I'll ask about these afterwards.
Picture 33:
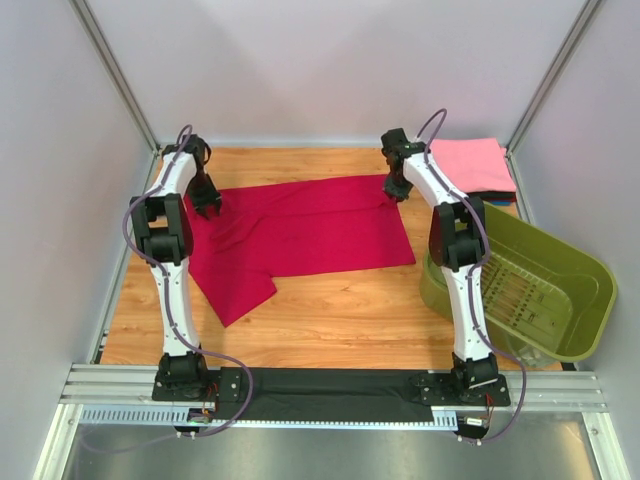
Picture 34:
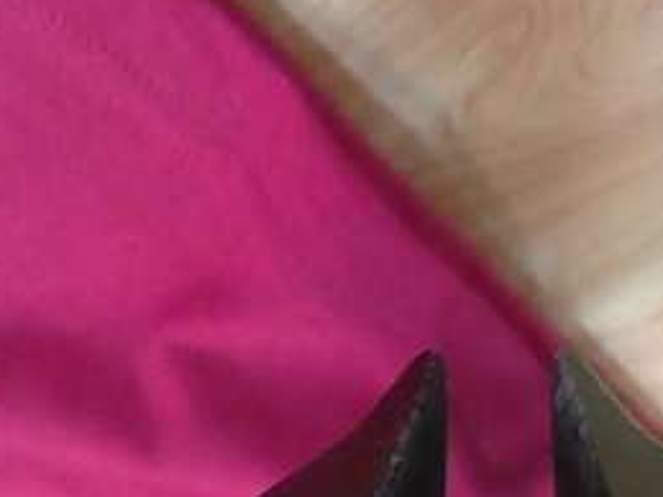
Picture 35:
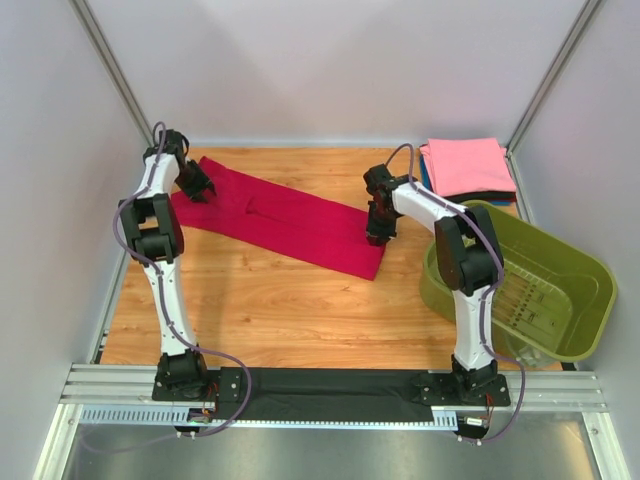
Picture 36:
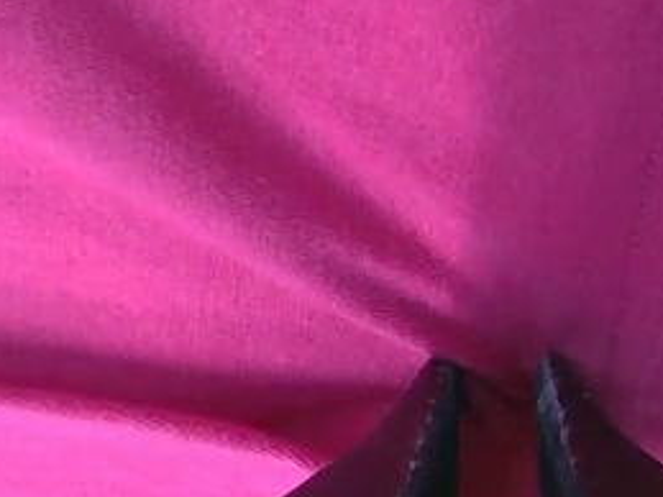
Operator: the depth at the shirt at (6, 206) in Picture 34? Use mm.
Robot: Approx. 164 millimetres
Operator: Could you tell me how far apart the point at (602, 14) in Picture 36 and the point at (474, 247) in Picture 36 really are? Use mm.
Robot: Approx. 37 millimetres
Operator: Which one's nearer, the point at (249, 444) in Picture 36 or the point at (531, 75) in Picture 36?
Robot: The point at (531, 75) in Picture 36
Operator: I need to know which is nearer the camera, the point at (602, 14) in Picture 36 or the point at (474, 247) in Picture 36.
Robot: The point at (602, 14) in Picture 36
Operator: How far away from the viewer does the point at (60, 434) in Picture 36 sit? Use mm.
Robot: Approx. 181 millimetres
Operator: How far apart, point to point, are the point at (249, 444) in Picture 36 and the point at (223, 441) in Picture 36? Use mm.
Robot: Approx. 4 millimetres
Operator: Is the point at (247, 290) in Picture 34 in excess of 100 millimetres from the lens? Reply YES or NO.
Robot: YES
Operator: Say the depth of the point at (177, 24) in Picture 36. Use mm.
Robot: Approx. 125 millimetres
